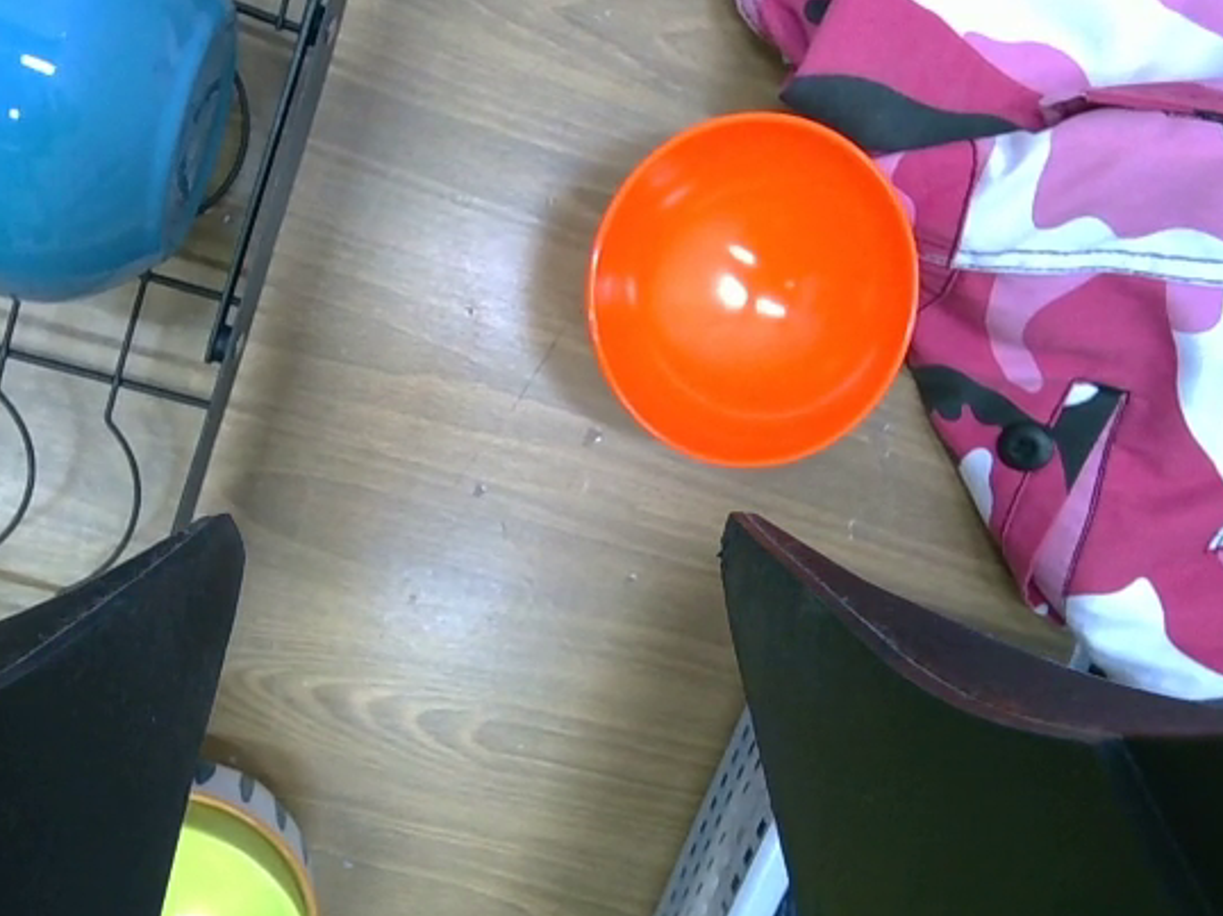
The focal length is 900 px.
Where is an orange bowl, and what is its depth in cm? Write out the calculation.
Pixel: (751, 276)
Endpoints: (630, 412), (875, 168)
Size in pixels = sqrt((875 - 630)**2 + (412 - 168)**2) = 346 px
True size ~ 11.1 cm
Distance = focal length * true size / size in pixels = 900 * 11.1 / 346 = 28.9 cm
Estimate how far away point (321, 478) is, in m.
0.329
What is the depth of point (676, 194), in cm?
29.3
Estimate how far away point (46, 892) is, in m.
0.088
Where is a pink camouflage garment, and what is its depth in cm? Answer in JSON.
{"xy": [1003, 32], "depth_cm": 28.8}
